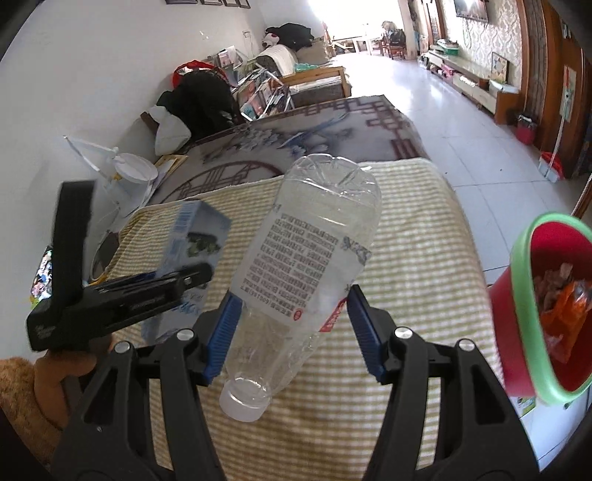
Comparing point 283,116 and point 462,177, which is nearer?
point 283,116

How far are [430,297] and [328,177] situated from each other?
0.631 feet

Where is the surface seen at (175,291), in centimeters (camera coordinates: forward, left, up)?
(14.7, 8.7, -4.4)

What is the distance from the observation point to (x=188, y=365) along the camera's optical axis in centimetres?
6.0

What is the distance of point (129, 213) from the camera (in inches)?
22.25

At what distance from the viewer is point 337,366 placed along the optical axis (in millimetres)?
198

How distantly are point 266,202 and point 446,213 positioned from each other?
0.283m

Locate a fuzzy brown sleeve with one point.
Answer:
[19,392]

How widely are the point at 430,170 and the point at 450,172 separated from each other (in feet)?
4.112

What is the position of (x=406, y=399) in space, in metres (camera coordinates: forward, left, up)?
(0.043, -0.030, -0.045)

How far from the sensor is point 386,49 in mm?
3209

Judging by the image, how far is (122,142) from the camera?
627 mm

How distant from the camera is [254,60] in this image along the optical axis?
143.7 centimetres

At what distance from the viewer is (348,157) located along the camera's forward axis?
0.395m

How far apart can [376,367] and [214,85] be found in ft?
3.323

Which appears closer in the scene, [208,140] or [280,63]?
[208,140]

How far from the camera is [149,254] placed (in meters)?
0.406

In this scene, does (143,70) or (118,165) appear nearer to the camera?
(118,165)
